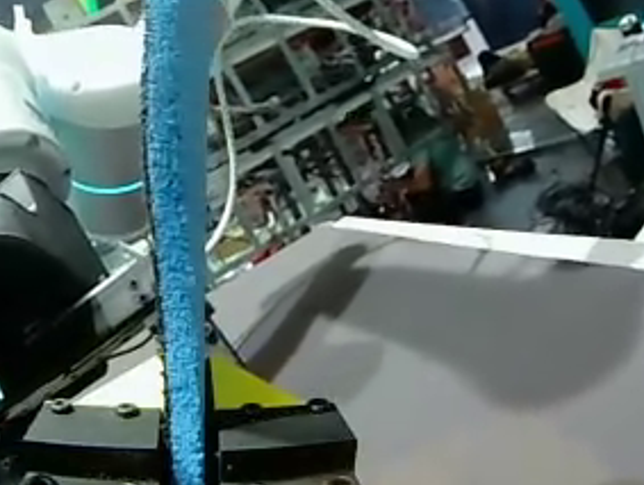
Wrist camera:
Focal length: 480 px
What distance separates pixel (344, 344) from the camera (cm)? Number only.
46.5
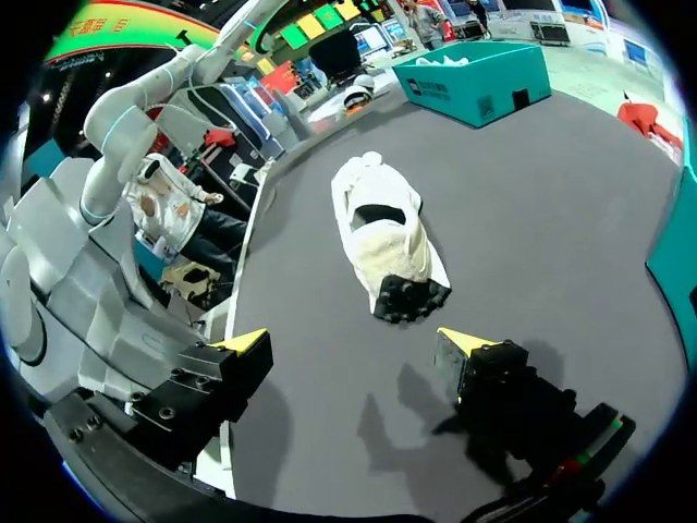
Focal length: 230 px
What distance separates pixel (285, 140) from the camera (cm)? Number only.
468.7
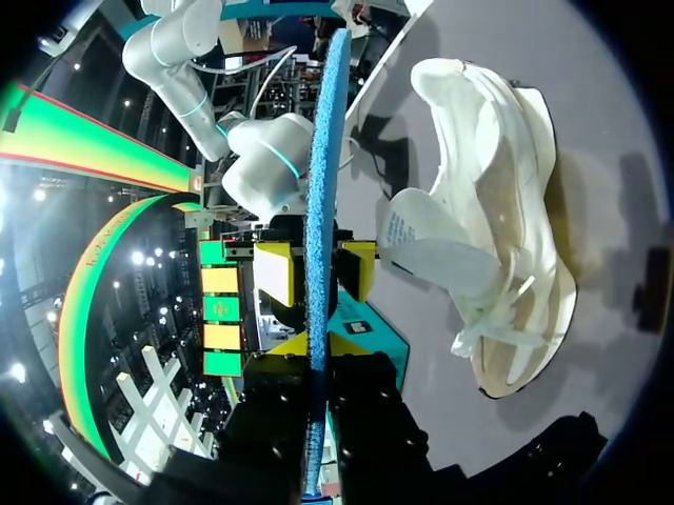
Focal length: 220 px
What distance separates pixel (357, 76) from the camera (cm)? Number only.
217.1
